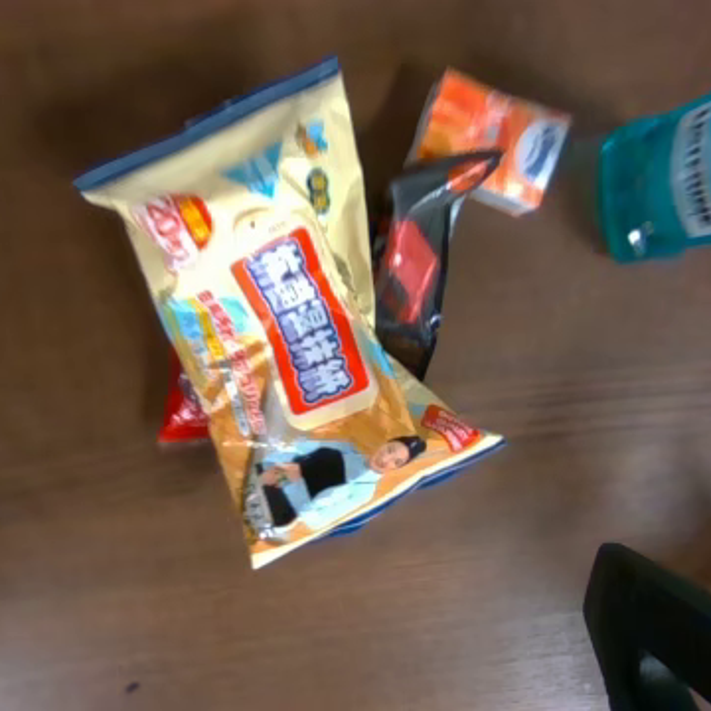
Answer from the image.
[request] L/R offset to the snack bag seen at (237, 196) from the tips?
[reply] Left by 18 mm.
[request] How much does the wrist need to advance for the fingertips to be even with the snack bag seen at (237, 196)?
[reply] ~227 mm.
